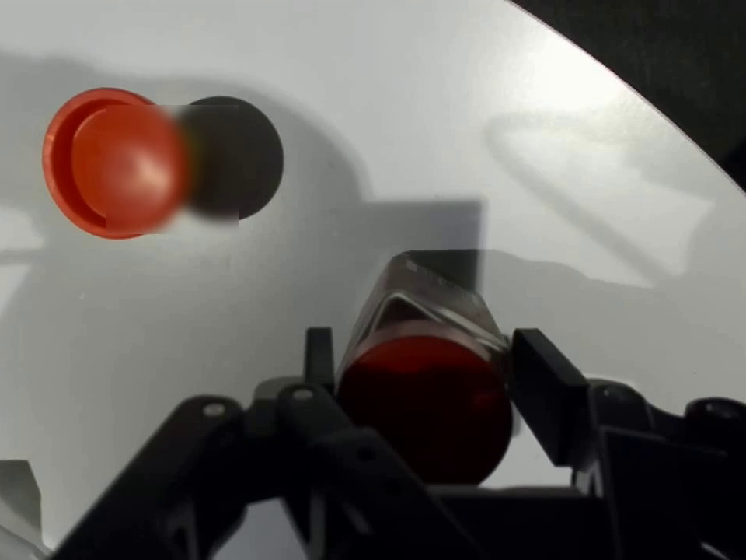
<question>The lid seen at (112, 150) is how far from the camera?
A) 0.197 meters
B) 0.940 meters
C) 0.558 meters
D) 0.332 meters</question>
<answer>A) 0.197 meters</answer>
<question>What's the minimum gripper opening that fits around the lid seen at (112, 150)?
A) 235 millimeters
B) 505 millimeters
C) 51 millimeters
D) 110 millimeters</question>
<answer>C) 51 millimeters</answer>
